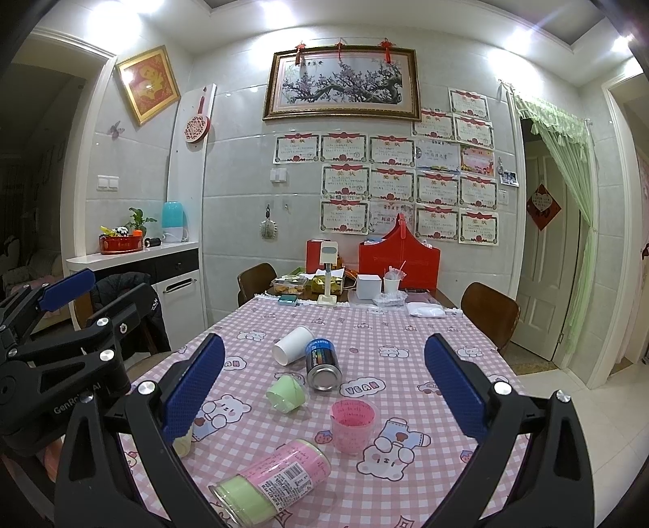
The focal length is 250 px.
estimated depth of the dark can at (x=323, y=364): 0.43 m
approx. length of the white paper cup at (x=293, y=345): 0.11 m
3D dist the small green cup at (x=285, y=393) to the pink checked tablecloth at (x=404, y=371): 0.29 m
